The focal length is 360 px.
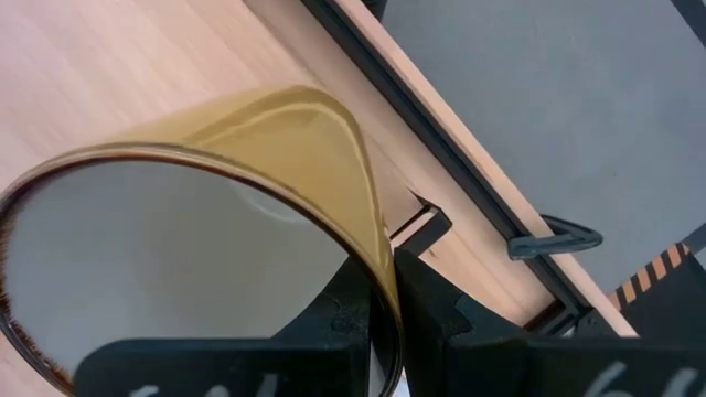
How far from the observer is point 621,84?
44.63 inches

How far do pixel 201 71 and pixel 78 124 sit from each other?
0.256ft

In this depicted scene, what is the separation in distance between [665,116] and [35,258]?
5.098 ft

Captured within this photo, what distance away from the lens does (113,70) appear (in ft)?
0.663

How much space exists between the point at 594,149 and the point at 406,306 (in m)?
1.344

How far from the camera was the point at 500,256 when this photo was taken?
14.32 inches

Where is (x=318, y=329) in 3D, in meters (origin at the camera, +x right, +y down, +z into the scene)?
(-0.005, 0.021, 0.060)

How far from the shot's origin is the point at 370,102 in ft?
1.099

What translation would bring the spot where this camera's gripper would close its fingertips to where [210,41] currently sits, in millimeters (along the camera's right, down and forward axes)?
(-89, -109, 92)

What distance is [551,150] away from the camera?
115.6 cm

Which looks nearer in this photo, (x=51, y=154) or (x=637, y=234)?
(x=51, y=154)

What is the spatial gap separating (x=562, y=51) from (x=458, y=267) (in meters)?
1.087

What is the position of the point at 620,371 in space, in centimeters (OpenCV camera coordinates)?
(2.7, 1.7, 3.5)

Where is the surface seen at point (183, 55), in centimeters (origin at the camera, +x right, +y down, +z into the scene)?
(-9.4, -8.3, 20.2)

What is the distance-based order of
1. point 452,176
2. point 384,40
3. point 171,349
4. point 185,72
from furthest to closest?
point 452,176
point 384,40
point 185,72
point 171,349

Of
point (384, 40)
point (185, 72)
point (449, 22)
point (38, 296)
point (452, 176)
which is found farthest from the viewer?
point (449, 22)

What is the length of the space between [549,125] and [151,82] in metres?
1.225

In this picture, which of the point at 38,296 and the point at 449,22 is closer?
the point at 38,296

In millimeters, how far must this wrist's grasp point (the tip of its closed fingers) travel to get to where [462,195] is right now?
264

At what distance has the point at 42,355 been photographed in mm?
106

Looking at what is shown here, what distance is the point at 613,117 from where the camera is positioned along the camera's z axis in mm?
1145

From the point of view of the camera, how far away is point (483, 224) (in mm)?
357

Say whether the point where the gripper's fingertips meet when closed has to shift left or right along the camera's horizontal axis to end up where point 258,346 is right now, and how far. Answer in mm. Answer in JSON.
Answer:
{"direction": "left", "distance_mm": 19}

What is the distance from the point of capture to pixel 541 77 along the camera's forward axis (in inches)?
44.46

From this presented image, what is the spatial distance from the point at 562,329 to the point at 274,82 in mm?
356

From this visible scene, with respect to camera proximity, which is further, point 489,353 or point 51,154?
point 51,154

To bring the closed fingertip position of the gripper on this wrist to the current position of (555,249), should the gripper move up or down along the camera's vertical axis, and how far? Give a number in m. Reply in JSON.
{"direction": "down", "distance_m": 0.025}
